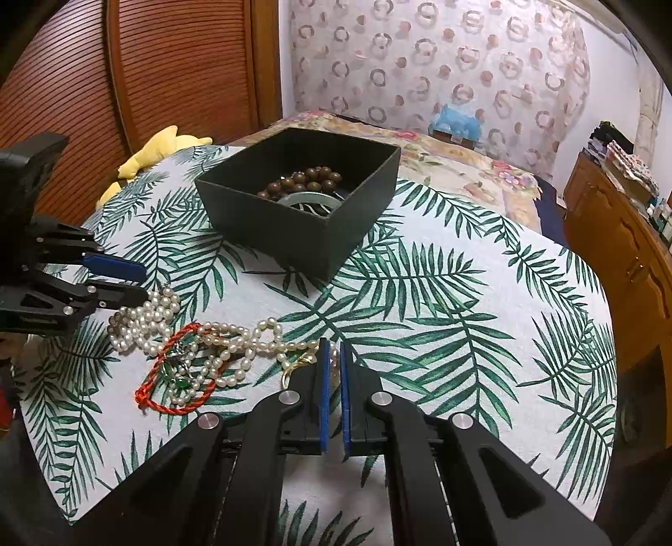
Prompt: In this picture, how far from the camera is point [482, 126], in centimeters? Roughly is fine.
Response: approximately 139 centimeters

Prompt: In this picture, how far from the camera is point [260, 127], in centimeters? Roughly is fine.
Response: approximately 121 centimeters

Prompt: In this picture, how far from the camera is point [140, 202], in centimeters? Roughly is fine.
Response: approximately 27 centimeters

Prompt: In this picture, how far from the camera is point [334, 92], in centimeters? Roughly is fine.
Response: approximately 170 centimeters

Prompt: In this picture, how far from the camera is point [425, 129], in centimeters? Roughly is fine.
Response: approximately 164 centimeters

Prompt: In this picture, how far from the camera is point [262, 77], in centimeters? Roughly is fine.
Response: approximately 102 centimeters

